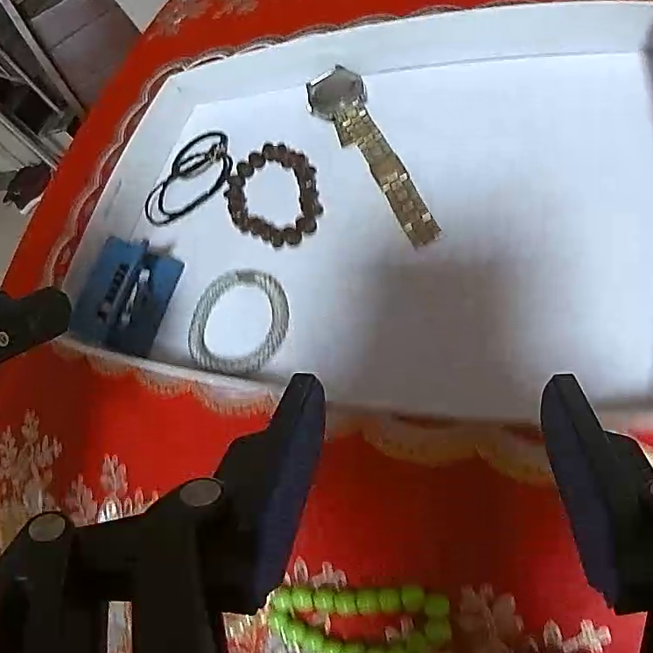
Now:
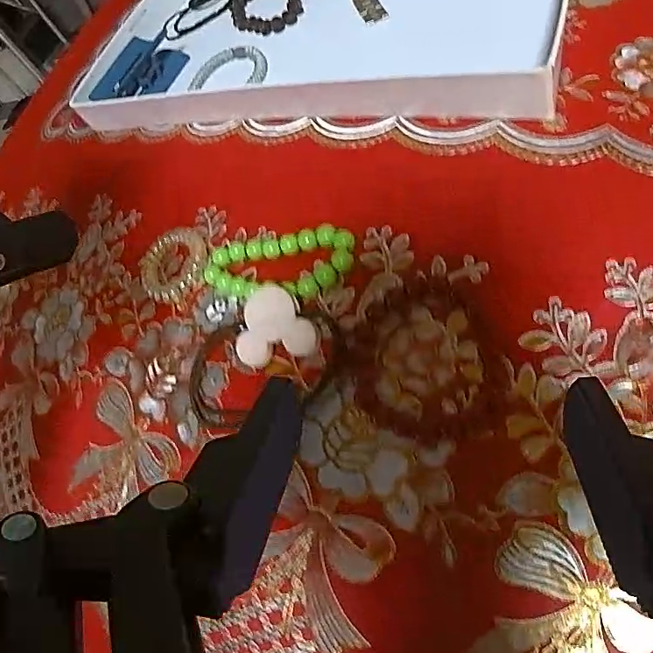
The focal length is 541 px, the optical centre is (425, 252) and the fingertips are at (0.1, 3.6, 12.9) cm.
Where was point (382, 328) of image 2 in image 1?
out of view
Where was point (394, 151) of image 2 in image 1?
[479, 474]
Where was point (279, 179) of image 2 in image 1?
[333, 494]
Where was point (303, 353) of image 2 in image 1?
out of view
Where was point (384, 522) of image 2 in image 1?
out of view
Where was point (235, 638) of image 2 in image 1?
out of view
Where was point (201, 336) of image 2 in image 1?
out of view
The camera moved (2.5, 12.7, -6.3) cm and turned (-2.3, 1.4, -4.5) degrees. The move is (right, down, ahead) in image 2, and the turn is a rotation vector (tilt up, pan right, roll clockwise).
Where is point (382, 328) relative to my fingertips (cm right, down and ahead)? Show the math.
Match in image 1: out of view, so can't triangulate
Depth ≈ 21.5 cm
Right of the camera = (x - centre x) · depth / focal length = (382 - 425) · 21.5 / 541 = -1.7 cm
Down from the camera = (y - centre y) · depth / focal length = (328 - 252) · 21.5 / 541 = 3.0 cm
Offset = (right, down, depth) - fingertips = (-1.7, 3.0, 21.5) - (0.1, 3.6, 12.9) = (-1.8, -0.6, 8.6) cm
If I closed now, would that point be between the fingertips? no
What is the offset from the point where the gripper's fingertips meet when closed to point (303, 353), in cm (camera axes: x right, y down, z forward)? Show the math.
Match in image 1: out of view, so can't triangulate
Depth ≈ 21.3 cm
Right of the camera ≈ -4.9 cm
Down from the camera ≈ 4.1 cm
Offset = (right, down, depth) - fingertips = (-4.9, 4.1, 21.3) - (0.1, 3.6, 12.9) = (-5.0, 0.5, 8.4) cm
If I closed now, would that point be between the fingertips? no
